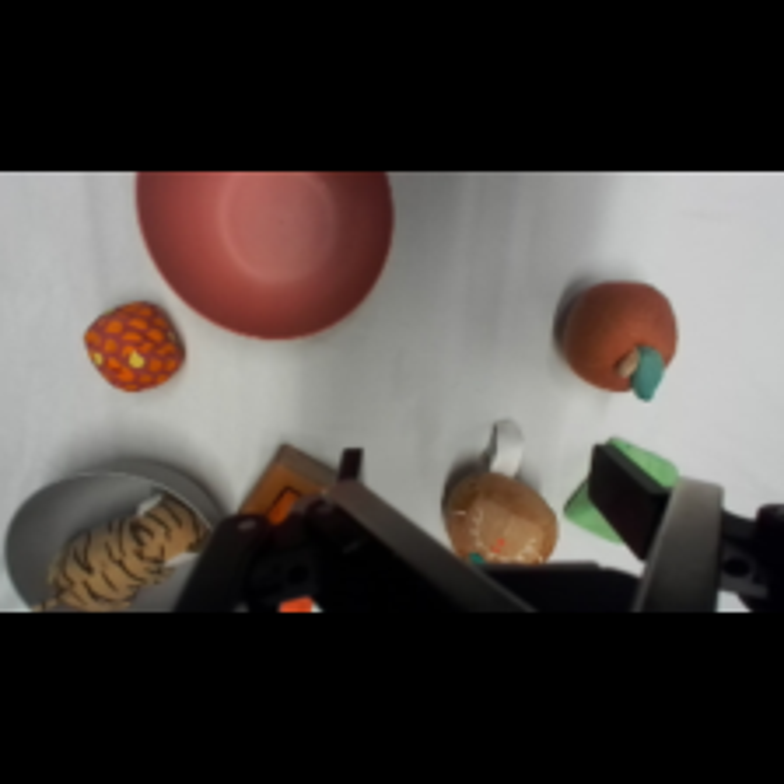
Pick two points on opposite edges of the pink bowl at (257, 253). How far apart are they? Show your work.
Physical size ≈ 16.4 cm
Edges: (152, 255), (386, 255)
Size in pixels = 386 - 152 = 234 px
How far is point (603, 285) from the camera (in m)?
0.348
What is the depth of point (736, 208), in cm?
37.4
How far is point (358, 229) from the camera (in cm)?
34.0
